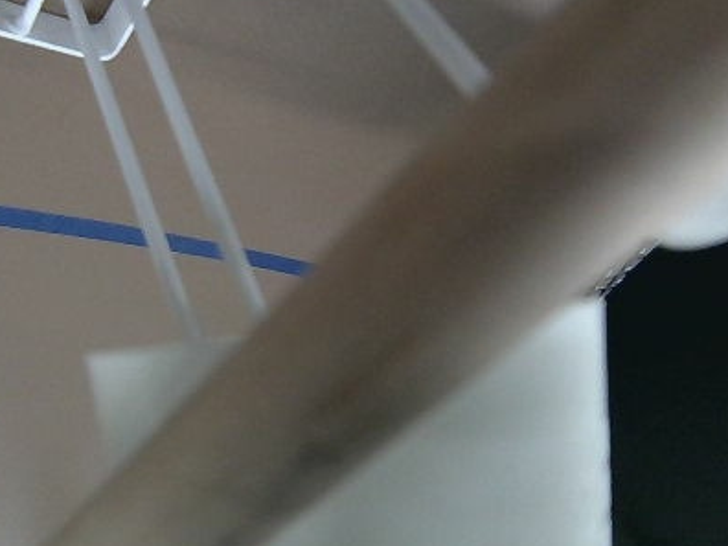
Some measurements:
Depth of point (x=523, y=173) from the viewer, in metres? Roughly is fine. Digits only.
0.05

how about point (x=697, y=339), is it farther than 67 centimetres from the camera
No.

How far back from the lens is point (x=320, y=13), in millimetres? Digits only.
262

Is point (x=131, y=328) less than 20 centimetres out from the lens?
No.

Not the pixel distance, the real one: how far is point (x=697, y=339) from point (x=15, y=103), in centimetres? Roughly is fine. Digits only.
33

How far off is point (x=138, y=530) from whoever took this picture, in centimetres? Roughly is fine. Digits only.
7

